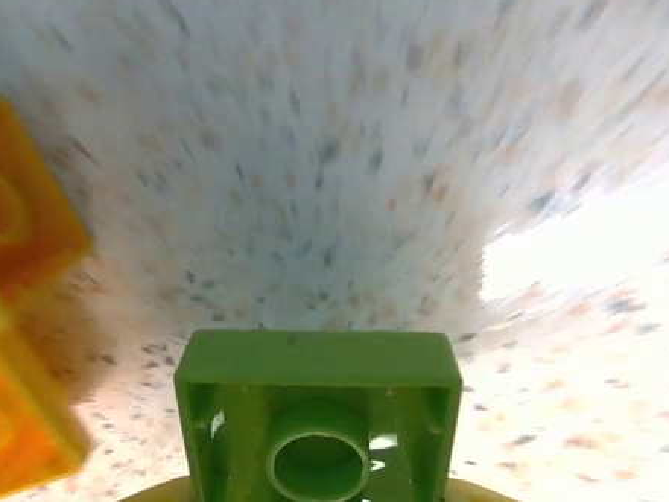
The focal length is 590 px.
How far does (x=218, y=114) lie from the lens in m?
0.101

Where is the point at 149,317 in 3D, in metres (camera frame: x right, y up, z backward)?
(-0.037, -0.013, -0.116)

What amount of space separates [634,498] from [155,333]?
0.353ft

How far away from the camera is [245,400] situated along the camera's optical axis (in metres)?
0.071

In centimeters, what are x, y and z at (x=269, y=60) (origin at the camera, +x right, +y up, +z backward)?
(-1.1, 3.1, -9.8)

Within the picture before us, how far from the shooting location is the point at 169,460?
0.421ft

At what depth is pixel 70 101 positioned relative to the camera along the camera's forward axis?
0.102 metres

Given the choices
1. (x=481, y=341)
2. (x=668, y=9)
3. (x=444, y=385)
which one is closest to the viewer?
(x=444, y=385)

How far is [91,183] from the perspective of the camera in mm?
107

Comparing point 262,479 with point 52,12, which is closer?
point 262,479

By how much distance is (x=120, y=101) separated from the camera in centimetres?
10.1

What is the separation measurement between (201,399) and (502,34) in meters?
0.071

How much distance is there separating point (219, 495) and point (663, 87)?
0.300 feet

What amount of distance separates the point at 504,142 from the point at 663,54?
0.026 metres

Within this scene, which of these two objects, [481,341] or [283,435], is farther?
[481,341]

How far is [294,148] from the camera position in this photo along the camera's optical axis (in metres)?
0.103

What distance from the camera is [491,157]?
10.2 cm
